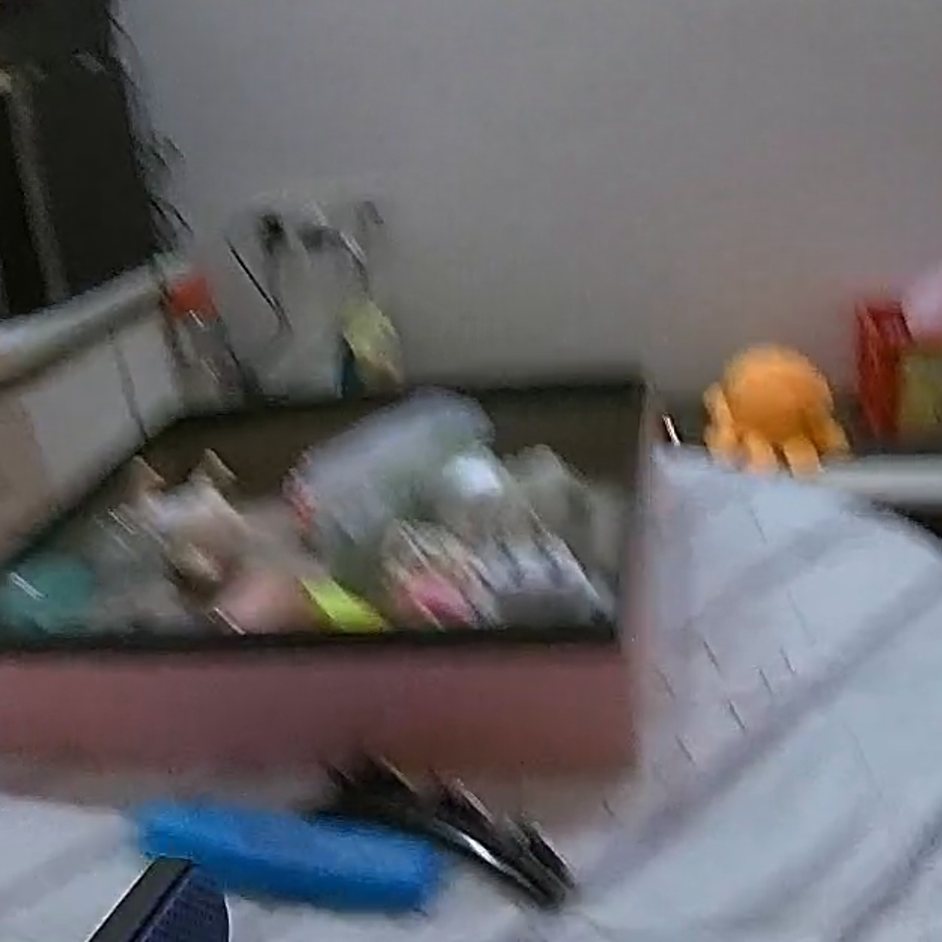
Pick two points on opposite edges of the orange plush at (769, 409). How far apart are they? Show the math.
Physical span ≈ 16.9 cm
Opposite edges: (708, 409), (832, 409)
Span in the image = 832 - 708 = 124 px
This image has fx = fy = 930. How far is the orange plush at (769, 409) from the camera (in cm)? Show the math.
Depth = focal length · physical span / span in the image = 930 · 16.9 / 124 = 126.7 cm
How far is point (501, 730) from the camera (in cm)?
28.1
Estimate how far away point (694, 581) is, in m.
0.379
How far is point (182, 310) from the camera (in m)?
1.307
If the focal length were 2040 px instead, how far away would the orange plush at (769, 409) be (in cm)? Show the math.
Depth = focal length · physical span / span in the image = 2040 · 16.9 / 124 = 278.0 cm
